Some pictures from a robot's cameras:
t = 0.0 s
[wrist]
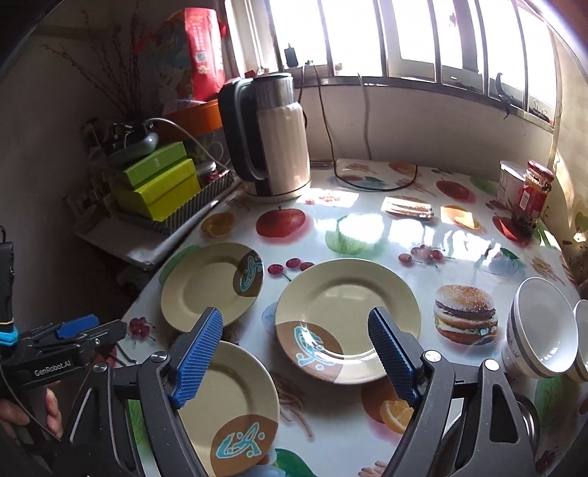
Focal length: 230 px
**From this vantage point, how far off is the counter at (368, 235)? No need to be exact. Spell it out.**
thirty-two centimetres

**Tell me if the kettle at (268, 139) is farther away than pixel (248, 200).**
no

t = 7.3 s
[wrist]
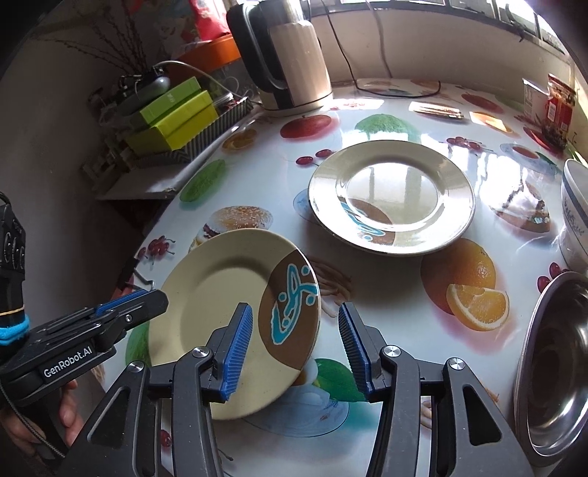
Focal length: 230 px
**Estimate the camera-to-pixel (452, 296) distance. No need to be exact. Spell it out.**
twelve centimetres

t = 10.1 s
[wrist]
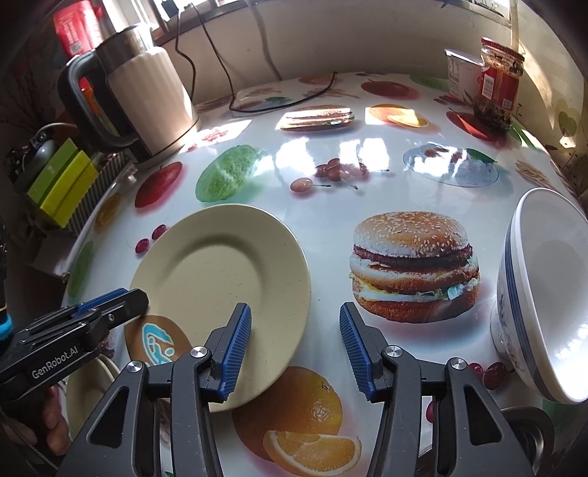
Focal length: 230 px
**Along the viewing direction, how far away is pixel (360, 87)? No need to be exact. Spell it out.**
twenty-nine centimetres

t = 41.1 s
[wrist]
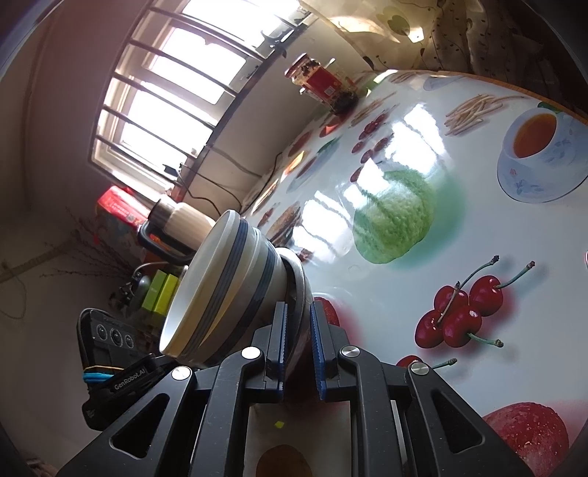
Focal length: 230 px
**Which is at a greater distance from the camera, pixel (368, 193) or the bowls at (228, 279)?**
pixel (368, 193)

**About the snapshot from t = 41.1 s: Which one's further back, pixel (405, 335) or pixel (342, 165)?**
pixel (342, 165)

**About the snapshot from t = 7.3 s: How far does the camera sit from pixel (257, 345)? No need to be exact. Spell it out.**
thirteen centimetres

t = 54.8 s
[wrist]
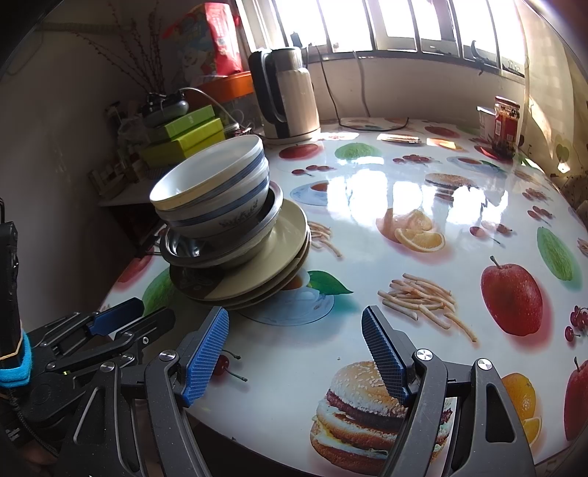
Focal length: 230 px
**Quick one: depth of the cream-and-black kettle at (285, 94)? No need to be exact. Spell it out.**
forty-one centimetres

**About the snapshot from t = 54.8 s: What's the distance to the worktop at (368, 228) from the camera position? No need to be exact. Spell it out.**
twenty-three centimetres

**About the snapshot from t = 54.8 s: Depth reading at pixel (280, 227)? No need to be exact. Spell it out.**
twenty-two centimetres

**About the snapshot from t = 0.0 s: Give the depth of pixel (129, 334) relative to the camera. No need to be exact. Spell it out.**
twenty-four centimetres

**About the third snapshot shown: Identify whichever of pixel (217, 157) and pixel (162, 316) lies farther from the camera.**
pixel (217, 157)

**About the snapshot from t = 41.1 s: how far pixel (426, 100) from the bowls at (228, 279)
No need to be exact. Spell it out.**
twenty-five centimetres

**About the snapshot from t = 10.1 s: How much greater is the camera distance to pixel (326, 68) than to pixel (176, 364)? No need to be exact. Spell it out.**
thirty centimetres

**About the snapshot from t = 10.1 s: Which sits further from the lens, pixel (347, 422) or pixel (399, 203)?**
pixel (399, 203)

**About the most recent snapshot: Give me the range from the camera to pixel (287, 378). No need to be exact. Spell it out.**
fourteen centimetres

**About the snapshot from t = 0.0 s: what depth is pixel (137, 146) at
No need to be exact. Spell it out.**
thirty-seven centimetres

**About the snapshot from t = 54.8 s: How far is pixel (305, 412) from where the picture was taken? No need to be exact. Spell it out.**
twelve centimetres

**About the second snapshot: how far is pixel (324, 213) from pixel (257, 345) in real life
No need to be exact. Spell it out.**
eleven centimetres

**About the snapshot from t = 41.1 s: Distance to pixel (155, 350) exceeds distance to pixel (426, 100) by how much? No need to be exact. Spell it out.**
seventy centimetres

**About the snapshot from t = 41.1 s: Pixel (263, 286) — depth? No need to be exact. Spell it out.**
twelve centimetres

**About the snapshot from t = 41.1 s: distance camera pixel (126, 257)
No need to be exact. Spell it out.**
ninety-two centimetres

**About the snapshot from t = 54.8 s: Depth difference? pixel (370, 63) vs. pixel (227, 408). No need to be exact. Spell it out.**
thirty-five centimetres

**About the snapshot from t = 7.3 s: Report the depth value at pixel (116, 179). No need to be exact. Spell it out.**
sixty centimetres

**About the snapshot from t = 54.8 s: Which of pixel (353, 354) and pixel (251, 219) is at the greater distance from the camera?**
pixel (251, 219)

